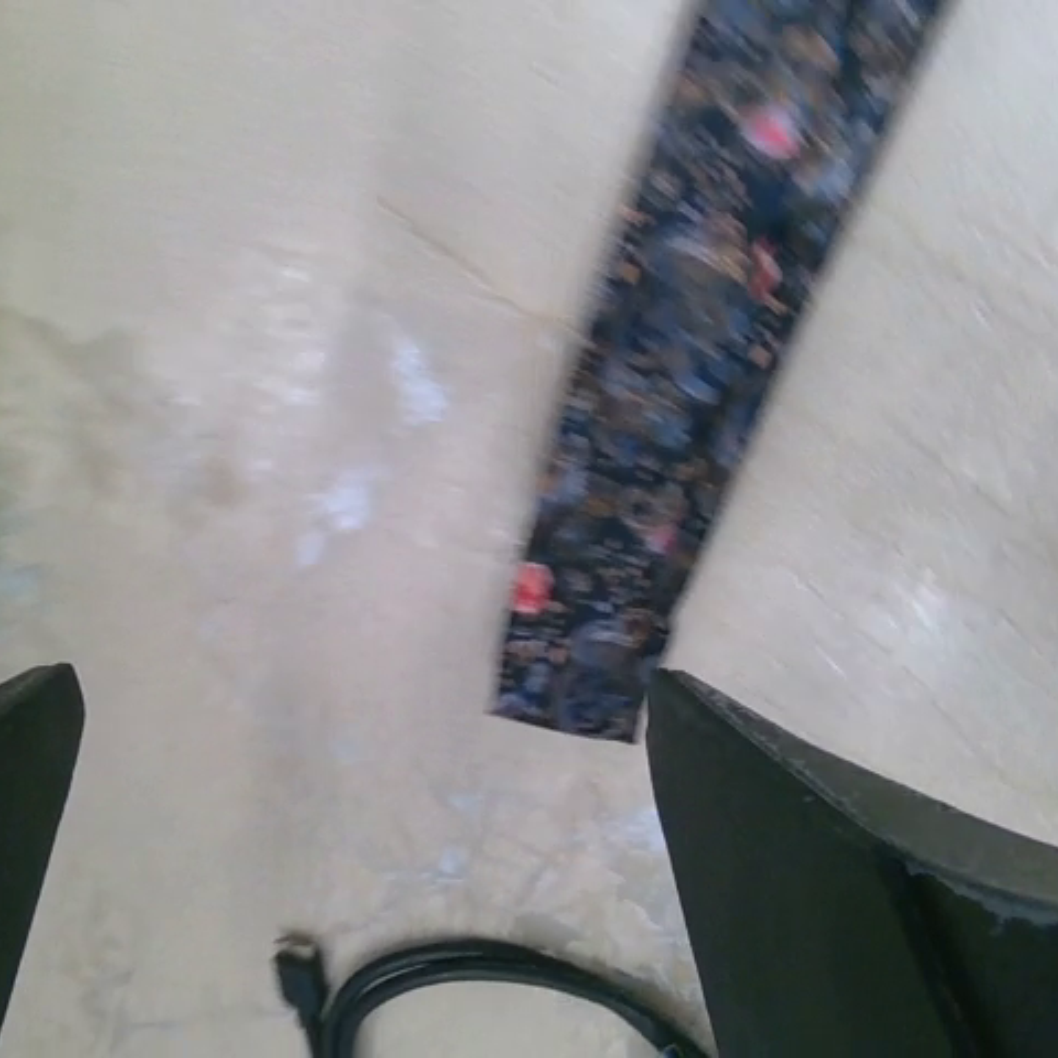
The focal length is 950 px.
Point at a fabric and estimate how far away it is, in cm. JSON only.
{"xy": [794, 65], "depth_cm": 19.5}
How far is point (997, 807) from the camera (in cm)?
23.3
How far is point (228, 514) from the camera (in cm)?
26.2
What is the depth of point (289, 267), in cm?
23.6
